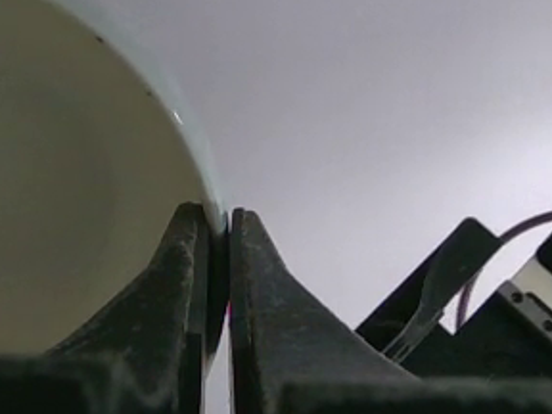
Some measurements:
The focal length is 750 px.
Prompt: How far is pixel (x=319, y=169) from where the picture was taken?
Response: About 91.2 centimeters

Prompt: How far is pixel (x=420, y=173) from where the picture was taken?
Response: About 92.0 centimeters

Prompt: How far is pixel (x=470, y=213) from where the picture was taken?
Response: About 92.6 centimeters

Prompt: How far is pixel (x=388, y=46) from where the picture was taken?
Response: About 90.9 centimeters

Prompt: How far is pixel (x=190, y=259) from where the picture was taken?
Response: About 11.1 centimeters

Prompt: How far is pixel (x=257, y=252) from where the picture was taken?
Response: About 11.7 centimeters

